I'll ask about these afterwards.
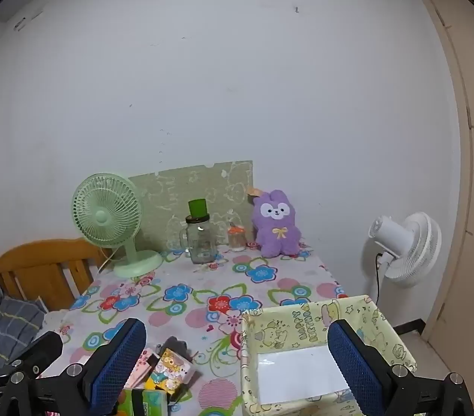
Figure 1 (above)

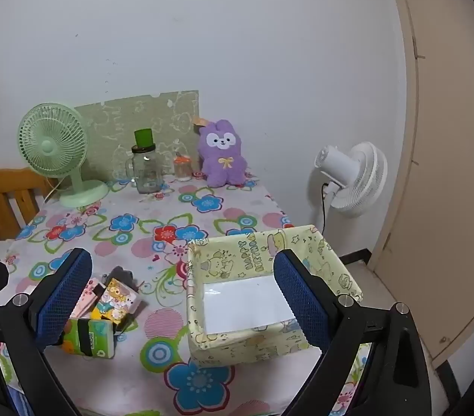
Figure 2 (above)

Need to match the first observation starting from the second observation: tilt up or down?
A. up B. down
A
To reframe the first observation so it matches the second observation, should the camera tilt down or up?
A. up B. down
B
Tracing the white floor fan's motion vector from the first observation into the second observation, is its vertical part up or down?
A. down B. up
B
